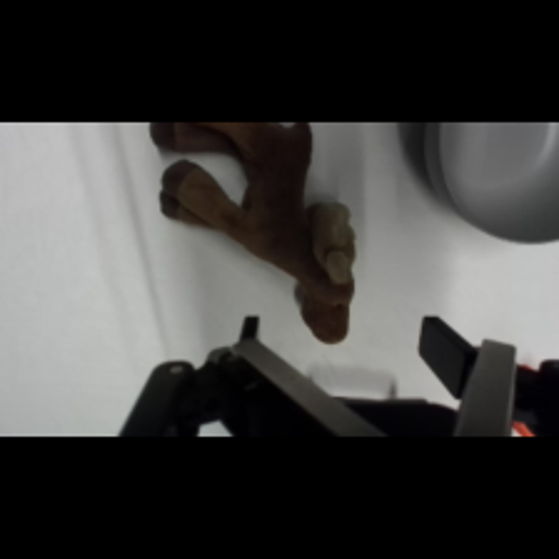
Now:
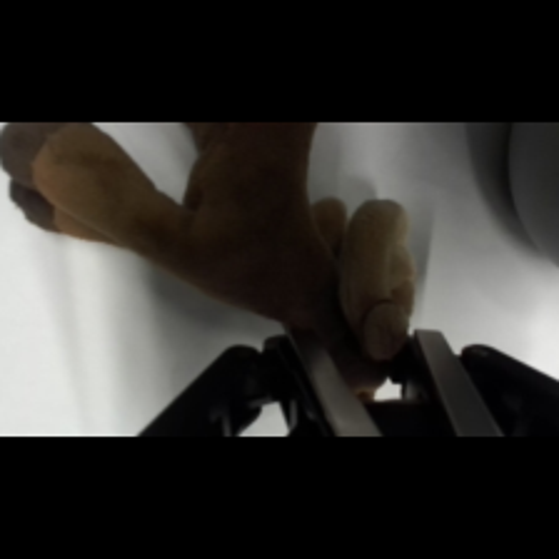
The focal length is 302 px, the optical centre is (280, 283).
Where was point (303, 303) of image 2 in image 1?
[312, 249]
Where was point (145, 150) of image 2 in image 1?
[224, 180]
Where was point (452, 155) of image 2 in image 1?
[393, 158]
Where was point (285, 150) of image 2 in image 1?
[296, 177]
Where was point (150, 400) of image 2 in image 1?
[237, 315]
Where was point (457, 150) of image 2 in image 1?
[396, 155]
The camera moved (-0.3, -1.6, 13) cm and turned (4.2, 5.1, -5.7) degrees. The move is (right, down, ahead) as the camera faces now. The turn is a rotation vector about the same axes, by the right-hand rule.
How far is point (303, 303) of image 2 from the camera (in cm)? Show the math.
Same point in image 1: (312, 249)
Lens distortion: small
With the camera's turn undone = (312, 249) rotated by (-4.2, -5.1, 5.7) degrees = (287, 273)
Shift in y = 273 - 303 = -30 px
Pixels from centre = 273 - 283 = -10 px
Depth = (focal length * move down - pixels from centre * move ahead) / shift = (302 * (-1.6) - (-10) * 13) / (-30) = (-483.2 - (-130)) / (-30) = -353.2 / (-30) = 11.8 cm
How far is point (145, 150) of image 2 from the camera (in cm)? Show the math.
Same point in image 1: (224, 180)
Lens distortion: small
With the camera's turn undone = (224, 180) rotated by (-4.2, -5.1, 5.7) degrees = (207, 196)
Shift in x = 207 - 145 = 62 px
Pixels from centre = 207 - 280 = -73 px
Depth = (focal length * move right - pixels from centre * move ahead) / shift = (302 * (-0.3) - (-73) * 13) / 62 = (-90.6 - (-949)) / 62 = 858.4 / 62 = 13.8 cm
